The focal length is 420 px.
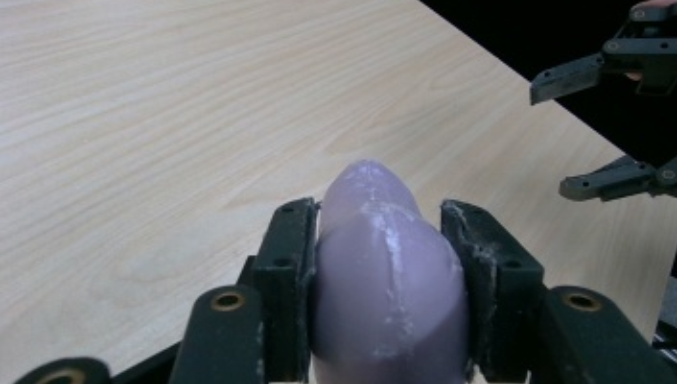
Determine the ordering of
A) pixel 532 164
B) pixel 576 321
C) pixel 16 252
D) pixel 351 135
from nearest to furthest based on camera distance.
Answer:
pixel 576 321
pixel 16 252
pixel 351 135
pixel 532 164

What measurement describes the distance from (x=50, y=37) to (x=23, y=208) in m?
0.143

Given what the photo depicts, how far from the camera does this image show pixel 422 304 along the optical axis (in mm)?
73

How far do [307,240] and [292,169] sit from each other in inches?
7.88

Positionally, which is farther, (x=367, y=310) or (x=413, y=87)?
(x=413, y=87)

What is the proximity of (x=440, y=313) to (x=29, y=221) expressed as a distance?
22.7 centimetres

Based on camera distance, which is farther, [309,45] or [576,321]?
[309,45]

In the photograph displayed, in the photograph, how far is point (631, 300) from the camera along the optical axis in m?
0.308

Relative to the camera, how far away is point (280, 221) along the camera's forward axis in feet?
0.306

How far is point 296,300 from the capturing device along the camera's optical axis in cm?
7.5

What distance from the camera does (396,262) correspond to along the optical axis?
7.5 cm

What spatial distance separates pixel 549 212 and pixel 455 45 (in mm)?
220

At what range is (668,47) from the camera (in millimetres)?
223

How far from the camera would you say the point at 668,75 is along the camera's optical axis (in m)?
0.229

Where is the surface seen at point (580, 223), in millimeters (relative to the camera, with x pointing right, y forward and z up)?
(203, 344, -27)

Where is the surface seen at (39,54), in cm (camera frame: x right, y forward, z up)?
(-20.0, 28.3, 9.2)

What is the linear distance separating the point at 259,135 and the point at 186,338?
0.800 feet

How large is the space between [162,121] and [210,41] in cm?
9.8

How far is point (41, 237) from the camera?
0.213 meters

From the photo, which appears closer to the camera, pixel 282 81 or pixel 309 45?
pixel 282 81

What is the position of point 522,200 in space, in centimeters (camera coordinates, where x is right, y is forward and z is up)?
(15.1, 33.8, -0.7)

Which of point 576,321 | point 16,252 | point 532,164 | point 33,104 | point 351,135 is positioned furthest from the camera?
point 532,164

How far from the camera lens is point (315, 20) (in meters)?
0.405
